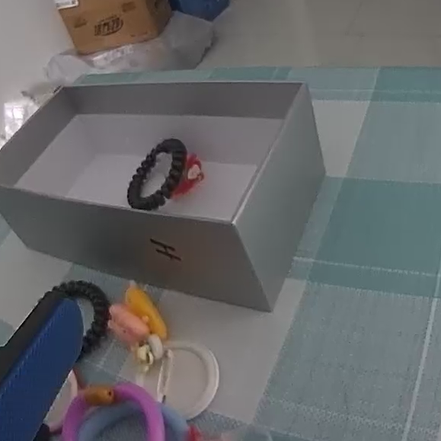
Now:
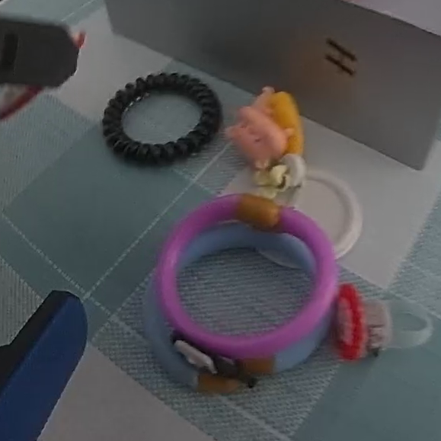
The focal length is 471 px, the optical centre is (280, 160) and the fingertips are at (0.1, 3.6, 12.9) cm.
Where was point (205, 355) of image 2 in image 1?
out of view
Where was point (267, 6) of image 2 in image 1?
[106, 224]
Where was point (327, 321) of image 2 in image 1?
out of view
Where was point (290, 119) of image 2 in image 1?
[144, 309]
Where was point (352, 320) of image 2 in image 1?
out of view
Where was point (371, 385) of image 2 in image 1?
out of view
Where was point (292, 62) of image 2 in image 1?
[140, 257]
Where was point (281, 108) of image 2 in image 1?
[135, 301]
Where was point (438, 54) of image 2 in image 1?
[219, 237]
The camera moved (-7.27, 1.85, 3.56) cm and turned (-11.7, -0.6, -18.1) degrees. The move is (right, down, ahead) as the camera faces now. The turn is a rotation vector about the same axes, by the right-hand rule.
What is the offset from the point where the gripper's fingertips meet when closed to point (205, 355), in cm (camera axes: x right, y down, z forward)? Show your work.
In image 1: out of view, so can't triangulate
Depth by eye ≈ 11.6 cm
Right of the camera ≈ -2.0 cm
Down from the camera ≈ 5.2 cm
From the fingertips = (right, down, depth) - fingertips = (-2.0, 5.2, 11.6) - (0.1, 3.6, 12.9) = (-2.1, 1.6, -1.3) cm
Would closing now pinch that exact spot? maybe
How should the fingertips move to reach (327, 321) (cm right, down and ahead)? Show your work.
In image 1: out of view, so can't triangulate
Depth by eye ≈ 13.1 cm
Right of the camera ≈ 1.4 cm
Down from the camera ≈ 4.7 cm
From the fingertips = (right, down, depth) - fingertips = (1.4, 4.7, 13.1) - (0.1, 3.6, 12.9) = (1.3, 1.1, 0.2) cm
Would closing now pinch that exact spot? maybe
